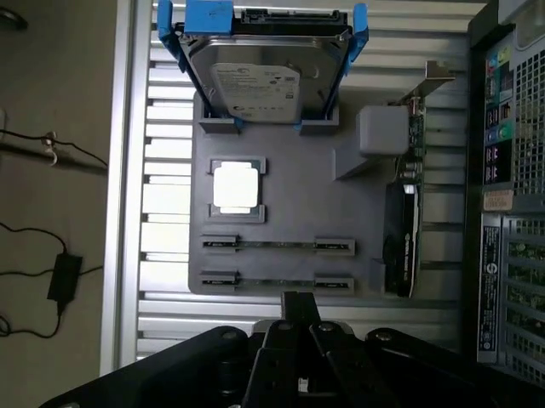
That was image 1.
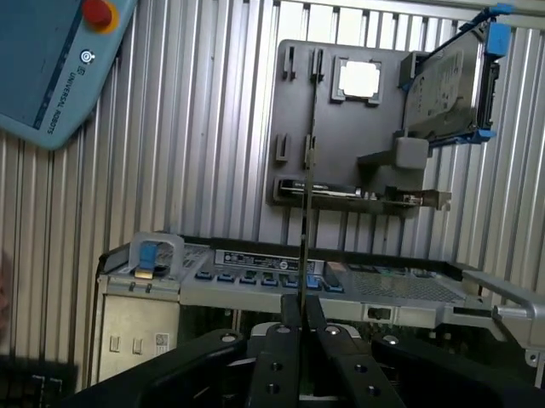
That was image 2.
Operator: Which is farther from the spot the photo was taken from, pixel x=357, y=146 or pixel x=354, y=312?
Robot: pixel x=357, y=146
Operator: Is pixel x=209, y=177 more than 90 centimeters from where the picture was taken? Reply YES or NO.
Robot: NO
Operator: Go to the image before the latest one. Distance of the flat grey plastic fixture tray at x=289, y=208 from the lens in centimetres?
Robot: 33.2
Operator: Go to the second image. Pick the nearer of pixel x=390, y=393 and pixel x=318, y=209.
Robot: pixel x=390, y=393
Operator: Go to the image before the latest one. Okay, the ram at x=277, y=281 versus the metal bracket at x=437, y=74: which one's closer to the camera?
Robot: metal bracket
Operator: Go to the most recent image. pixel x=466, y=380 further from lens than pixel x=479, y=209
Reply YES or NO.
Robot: NO
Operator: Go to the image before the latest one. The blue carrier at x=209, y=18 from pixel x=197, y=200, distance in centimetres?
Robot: 18.4
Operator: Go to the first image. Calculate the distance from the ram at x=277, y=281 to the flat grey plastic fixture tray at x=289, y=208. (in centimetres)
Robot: 7.3
